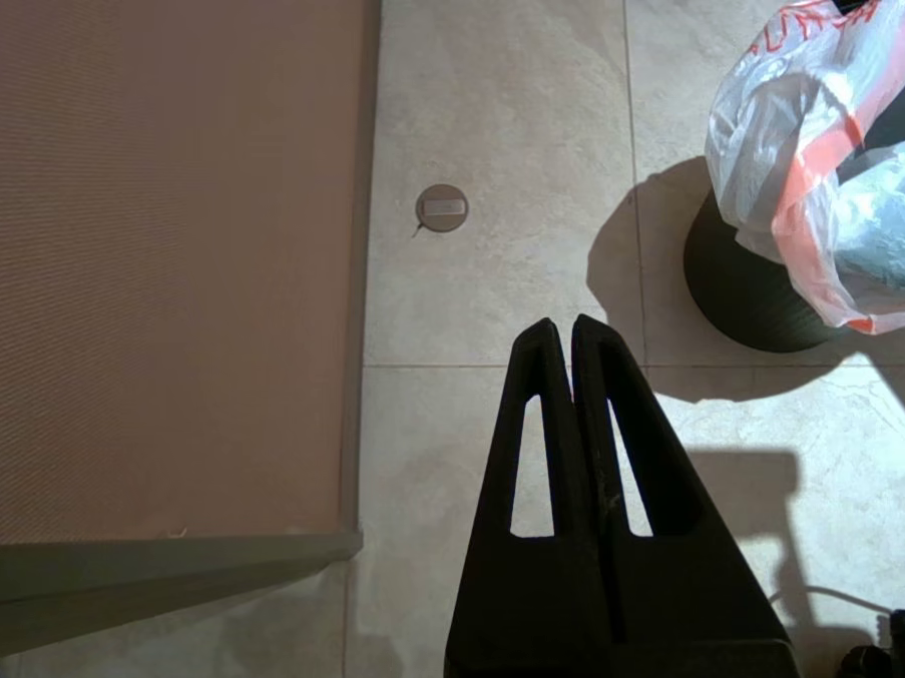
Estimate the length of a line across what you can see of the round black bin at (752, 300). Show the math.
True size ≈ 17.2 cm
Edge pixels: (688, 234), (801, 350)
Apparent size = √((801 − 688)² + (350 − 234)²) = 162 px
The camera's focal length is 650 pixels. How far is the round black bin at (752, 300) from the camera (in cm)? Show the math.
Depth = focal length × true size / apparent size = 650 × 17.2 / 162 = 69.0 cm
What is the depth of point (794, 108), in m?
0.418
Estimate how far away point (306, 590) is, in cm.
63.5
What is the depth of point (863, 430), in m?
0.697
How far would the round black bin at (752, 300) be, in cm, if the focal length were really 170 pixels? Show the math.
Depth = focal length × true size / apparent size = 170 × 17.2 / 162 = 18.0 cm
